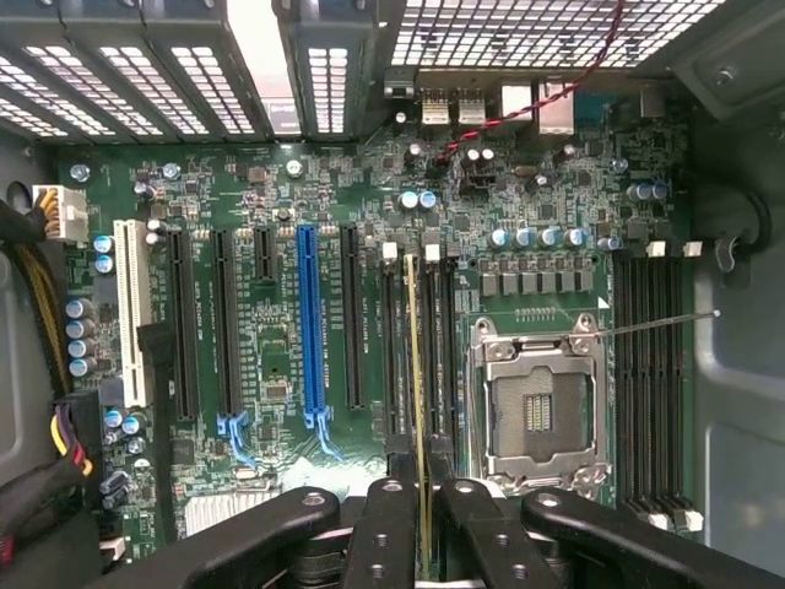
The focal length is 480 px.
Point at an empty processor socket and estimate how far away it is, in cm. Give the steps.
Position in the image: (541, 405)
Endpoints: (485, 403), (607, 409)
Size in the image = √((607 - 485)² + (409 - 403)²) = 122 px
Physical size ≈ 6.8 cm
Depth = focal length · physical size / size in the image = 480 · 6.8 / 122 = 26.8 cm
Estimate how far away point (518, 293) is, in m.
0.26
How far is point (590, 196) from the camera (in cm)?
25.8
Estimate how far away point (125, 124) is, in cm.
20.4
